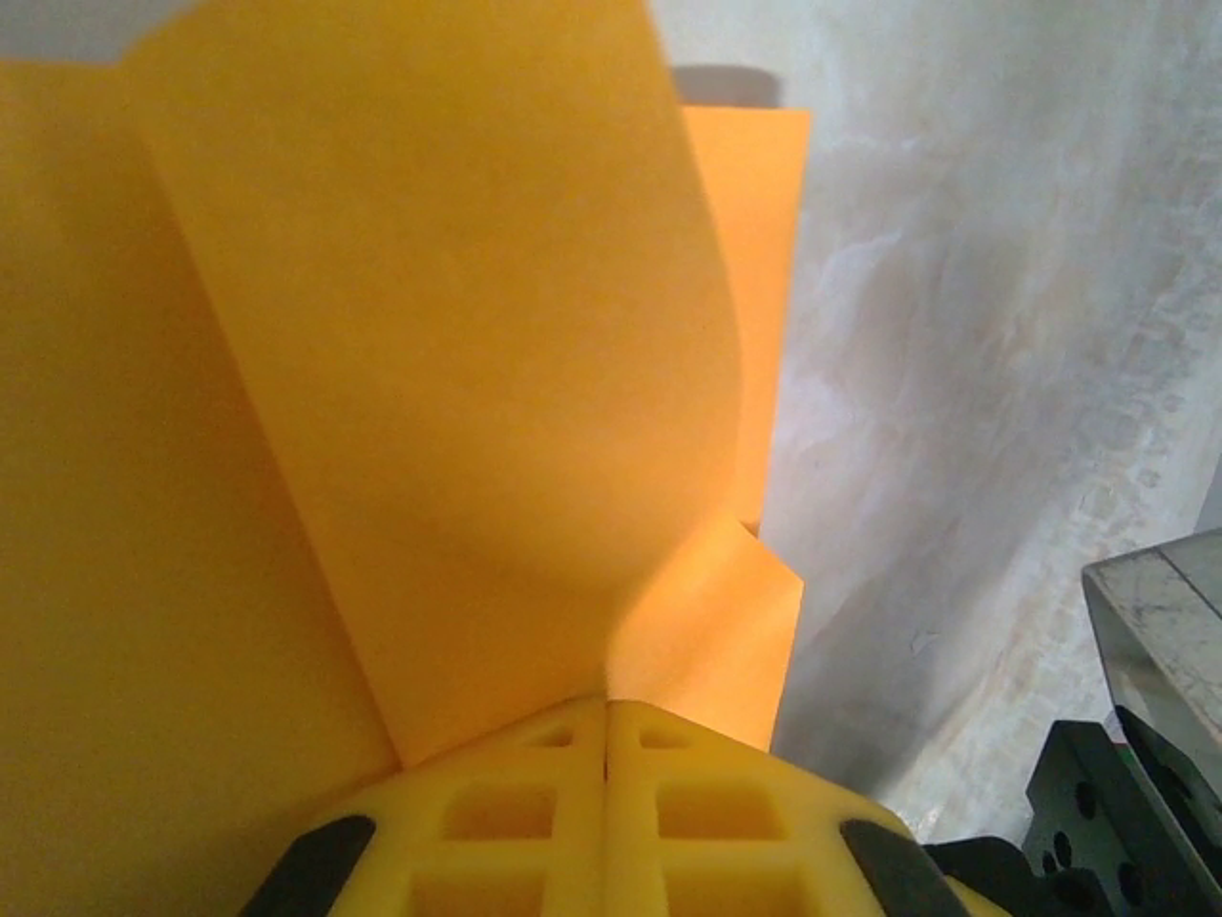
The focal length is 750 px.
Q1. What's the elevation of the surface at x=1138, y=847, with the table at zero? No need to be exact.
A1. 5 centimetres

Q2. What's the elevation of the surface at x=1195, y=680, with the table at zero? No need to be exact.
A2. 5 centimetres

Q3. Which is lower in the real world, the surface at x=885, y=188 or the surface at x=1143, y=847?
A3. the surface at x=885, y=188

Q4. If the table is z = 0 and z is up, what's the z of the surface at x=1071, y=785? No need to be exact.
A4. 4 centimetres

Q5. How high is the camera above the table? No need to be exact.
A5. 5 centimetres

